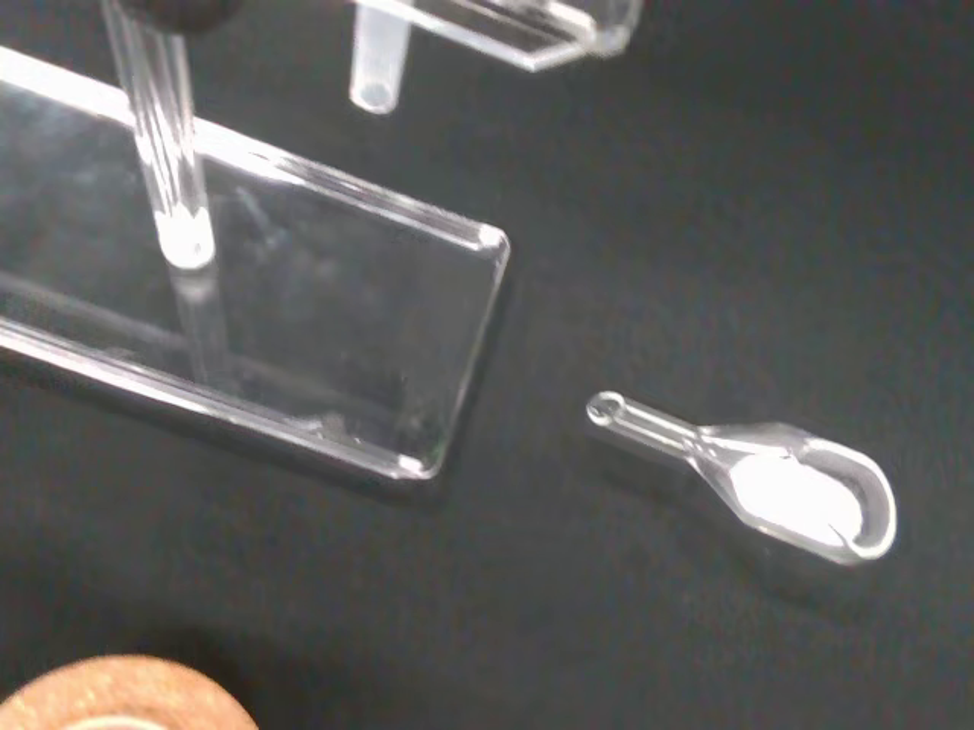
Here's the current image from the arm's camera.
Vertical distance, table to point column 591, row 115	0.000 metres
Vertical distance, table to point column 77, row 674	0.027 metres
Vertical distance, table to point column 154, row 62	0.096 metres
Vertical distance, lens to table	0.283 metres
